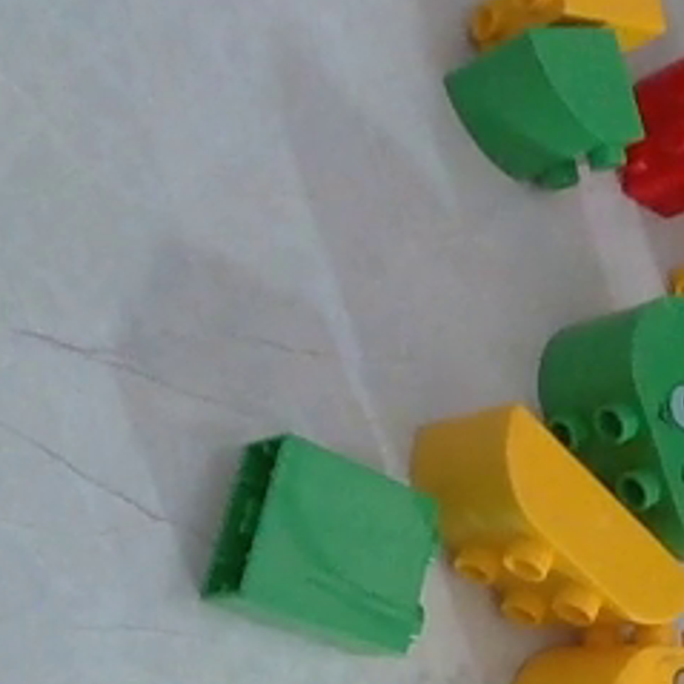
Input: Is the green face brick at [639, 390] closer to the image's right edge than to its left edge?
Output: yes
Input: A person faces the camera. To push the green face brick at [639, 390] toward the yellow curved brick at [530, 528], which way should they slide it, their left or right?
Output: right
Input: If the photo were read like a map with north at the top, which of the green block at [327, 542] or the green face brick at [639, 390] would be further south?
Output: the green block
